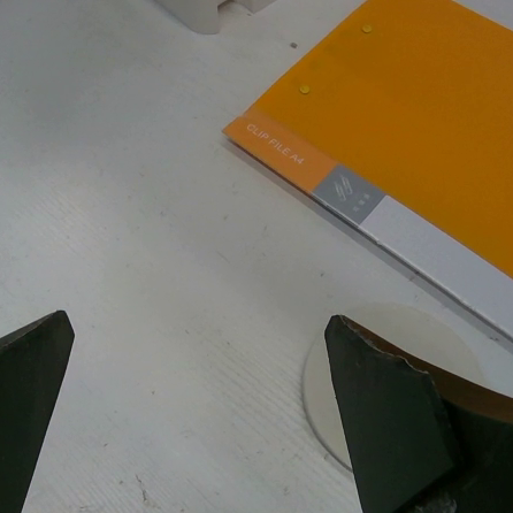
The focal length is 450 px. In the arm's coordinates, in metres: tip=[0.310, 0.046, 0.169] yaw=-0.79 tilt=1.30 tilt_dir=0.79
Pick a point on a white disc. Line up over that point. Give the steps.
White disc: at (412, 329)
Going straight down, the gripper lands at: (216, 397)
Offset right in the image ≈ 0.130 m
Offset up in the image ≈ 0.043 m
Image right, in the arm's axes = (cos(yaw), sin(yaw)) = (cos(-0.79), sin(-0.79)) = (0.704, -0.710)
Image up, in the arm's axes = (-sin(yaw), cos(yaw)) = (0.710, 0.704)
Move = offset right · image right + offset up · image up = 0.130 · (0.704, -0.710) + 0.043 · (0.710, 0.704) = (0.122, -0.062) m
New position = tip + move = (0.310, 0.046) + (0.122, -0.062) = (0.432, -0.016) m
Distance to move = √(0.122² + (-0.062)²) = 0.137 m
Lined up before the move (within 0.02 m)? 0.137 ≥ 0.02, so no
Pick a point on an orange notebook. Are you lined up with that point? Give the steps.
Orange notebook: at (425, 107)
Going straight down, the gripper lands at: (216, 397)
Offset right in the image ≈ 0.164 m
Offset up in the image ≈ 0.218 m
Image right, in the arm's axes = (cos(yaw), sin(yaw)) = (cos(-0.79), sin(-0.79)) = (0.704, -0.710)
Image up, in the arm's axes = (-sin(yaw), cos(yaw)) = (0.710, 0.704)
Move = offset right · image right + offset up · image up = 0.164 · (0.704, -0.710) + 0.218 · (0.710, 0.704) = (0.270, 0.037) m
New position = tip + move = (0.310, 0.046) + (0.270, 0.037) = (0.580, 0.083) m
Distance to move = √(0.270² + 0.037²) = 0.273 m
Lined up (within 0.02 m)? 0.273 ≥ 0.02, so no
